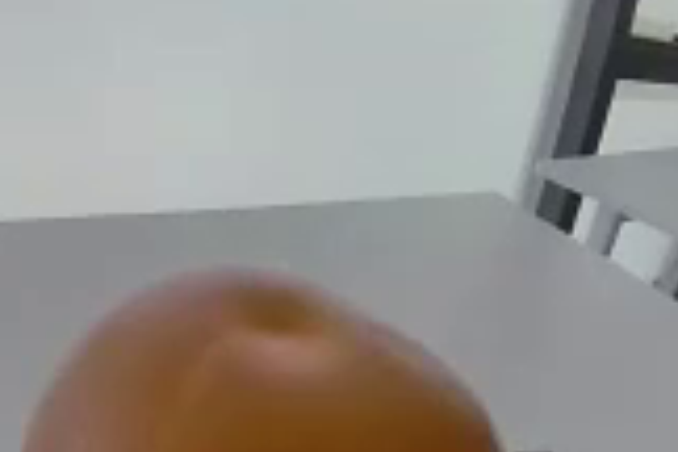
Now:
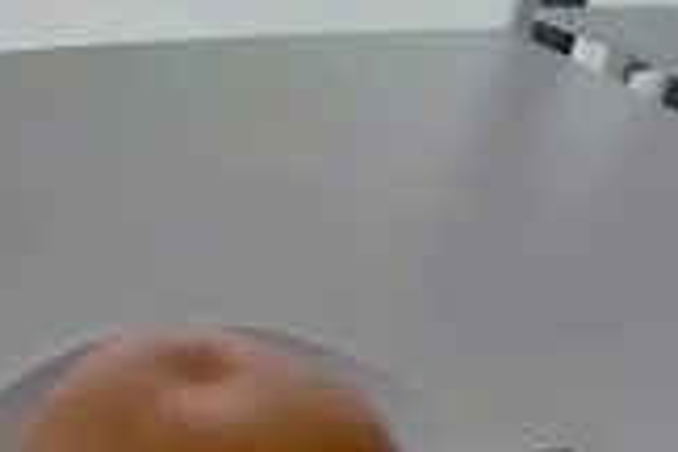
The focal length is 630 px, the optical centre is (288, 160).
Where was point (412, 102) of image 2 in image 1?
[386, 278]
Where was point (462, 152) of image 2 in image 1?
[418, 327]
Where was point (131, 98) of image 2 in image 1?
[157, 273]
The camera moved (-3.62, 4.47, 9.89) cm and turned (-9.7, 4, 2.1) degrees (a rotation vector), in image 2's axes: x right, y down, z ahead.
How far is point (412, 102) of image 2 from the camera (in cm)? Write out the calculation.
In image 1: (386, 278)
Lens distortion: small
Without the rotation = (386, 278) rotated by (9.7, -4, -2.1) degrees = (342, 167)
Disparity in x = 342 - 412 = -70 px
Pixels from centre = 342 - 288 = 54 px
Depth = (focal length * move right - pixels from centre * move ahead) / disparity = (630 * (-3.62) - 54 * 9.89) / (-70) = (-2280.6 - 534.06) / (-70) = -2814.66 / (-70) = 40.2 cm
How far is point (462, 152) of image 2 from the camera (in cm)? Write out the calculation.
In image 1: (418, 327)
Lens distortion: small
Without the rotation = (418, 327) rotated by (9.7, -4, -2.1) degrees = (373, 212)
Disparity in x = 373 - 462 = -89 px
Pixels from centre = 373 - 288 = 85 px
Depth = (focal length * move right - pixels from centre * move ahead) / disparity = (630 * (-3.62) - 85 * 9.89) / (-89) = (-2280.6 - 840.65) / (-89) = -3121.25 / (-89) = 35.1 cm
